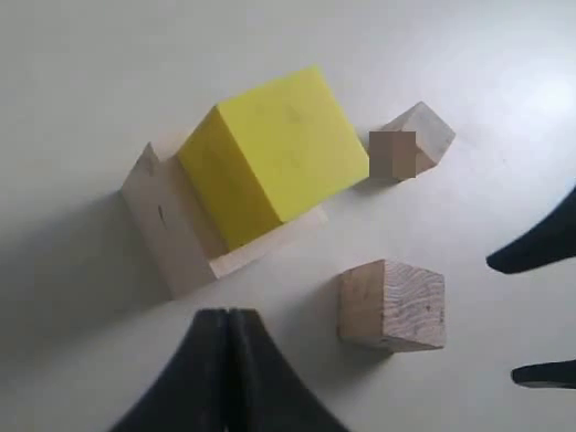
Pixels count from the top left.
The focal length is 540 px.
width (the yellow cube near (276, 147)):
8.2 centimetres
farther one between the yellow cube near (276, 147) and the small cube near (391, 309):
the small cube
